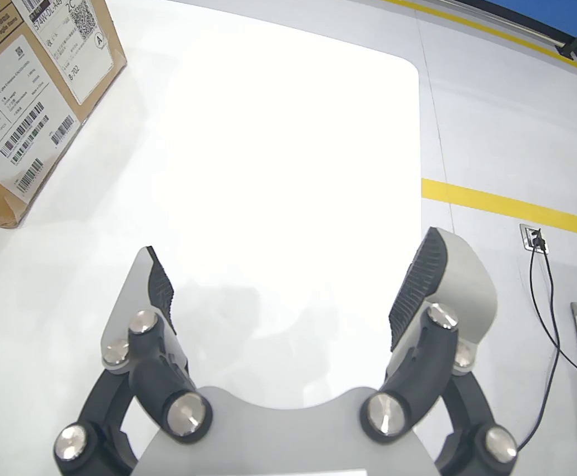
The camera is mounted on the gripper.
Camera distance of the spot at pixel (x=454, y=211)?

0.98m.

In this picture, how far from the camera is the spot at pixel (x=490, y=90)?

1.32m.

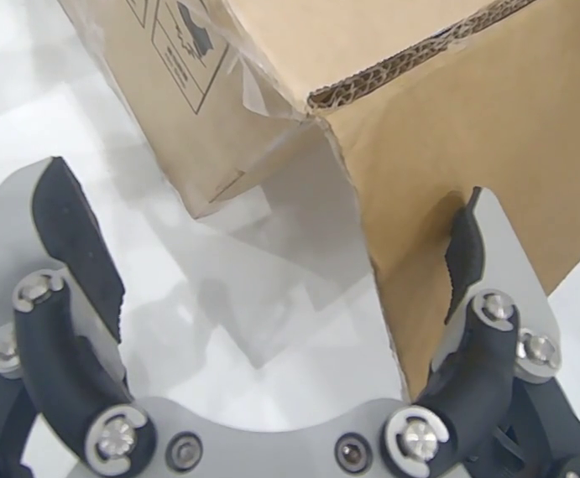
Camera distance of the spot at pixel (x=11, y=376)?

0.08m.

In this picture, how far from the camera is the spot at pixel (x=233, y=283)?

0.25m.

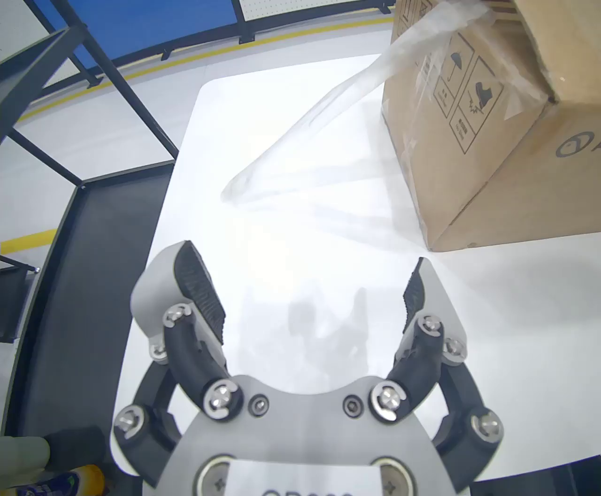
Camera distance of the spot at pixel (x=315, y=230)?

0.26m.

In this picture, how far from the camera is the spot at pixel (x=172, y=357)?

0.07m.

